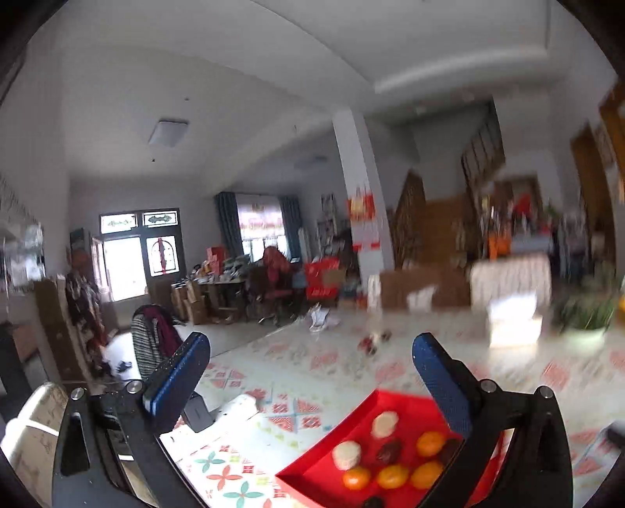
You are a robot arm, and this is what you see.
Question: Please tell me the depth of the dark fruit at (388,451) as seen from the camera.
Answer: 0.223 m

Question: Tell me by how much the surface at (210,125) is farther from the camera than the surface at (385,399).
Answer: 2.739 m

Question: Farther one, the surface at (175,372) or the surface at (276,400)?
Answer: the surface at (276,400)

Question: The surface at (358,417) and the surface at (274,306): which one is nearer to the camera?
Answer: the surface at (358,417)

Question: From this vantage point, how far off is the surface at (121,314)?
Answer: 3.610 m

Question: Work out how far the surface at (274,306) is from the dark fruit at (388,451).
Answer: 3.520 m

